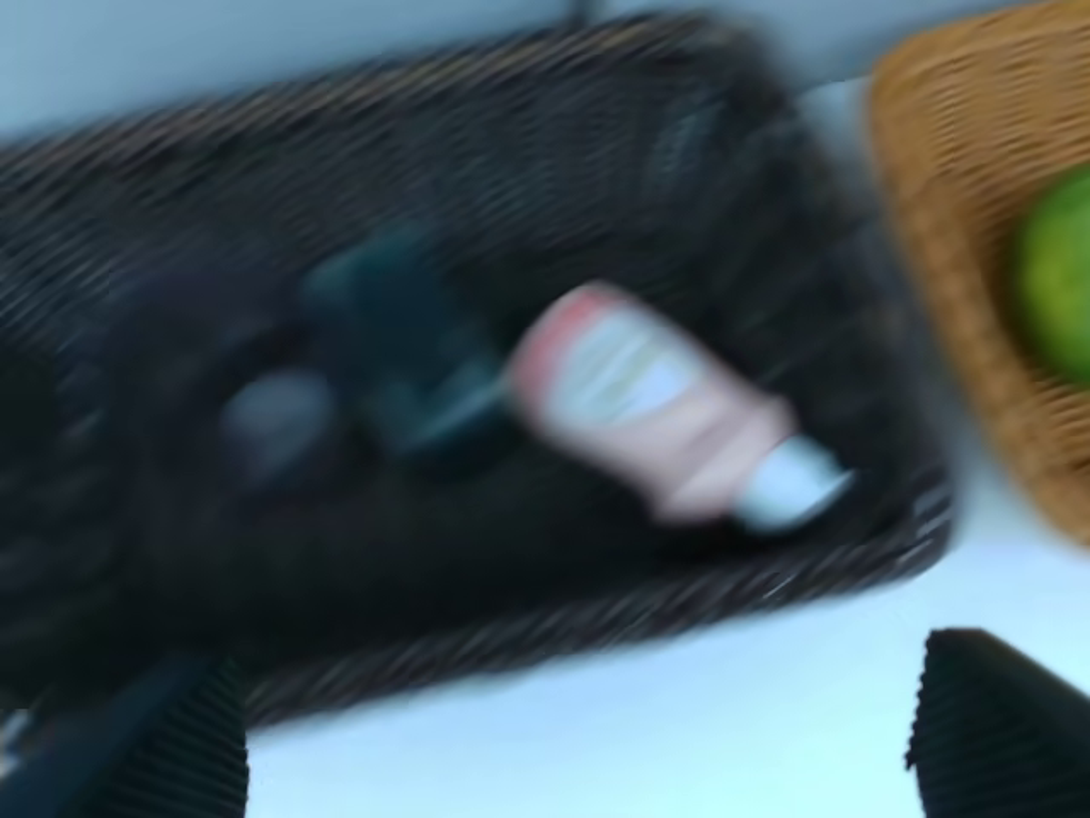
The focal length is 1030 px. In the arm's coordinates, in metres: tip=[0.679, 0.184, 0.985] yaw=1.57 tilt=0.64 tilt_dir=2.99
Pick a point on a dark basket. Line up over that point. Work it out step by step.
Dark basket: at (564, 614)
Going straight down, the gripper lands at: (499, 663)
Offset right in the picture ~ 0.018 m
Offset up in the picture ~ 0.013 m
Picture right, in the arm's axes = (cos(yaw), sin(yaw)) = (cos(1.57), sin(1.57)) = (0.001, 1.000)
Picture up, in the arm's axes = (-sin(yaw), cos(yaw)) = (-1.000, 0.001)
Move = offset right * picture right + offset up * picture up = 0.018 * (0.001, 1.000) + 0.013 * (-1.000, 0.001) = (-0.013, 0.018) m
Target = tip + move = (0.679, 0.184) + (-0.013, 0.018) = (0.666, 0.202) m
Distance to move = sqrt((-0.013)**2 + 0.018**2) = 0.022 m
Already lined up (within 0.02 m)? 0.022 >= 0.02, so no
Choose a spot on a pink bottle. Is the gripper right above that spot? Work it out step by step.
Pink bottle: at (656, 409)
Going straight down, the gripper lands at: (499, 663)
Offset right in the picture ~ 0.054 m
Offset up in the picture ~ 0.080 m
Picture right, in the arm's axes = (cos(yaw), sin(yaw)) = (cos(1.57), sin(1.57)) = (0.001, 1.000)
Picture up, in the arm's axes = (-sin(yaw), cos(yaw)) = (-1.000, 0.001)
Move = offset right * picture right + offset up * picture up = 0.054 * (0.001, 1.000) + 0.080 * (-1.000, 0.001) = (-0.080, 0.054) m
Target = tip + move = (0.679, 0.184) + (-0.080, 0.054) = (0.599, 0.238) m
Distance to move = sqrt((-0.080)**2 + 0.054**2) = 0.097 m
Lined up (within 0.02 m)? 0.097 >= 0.02, so no
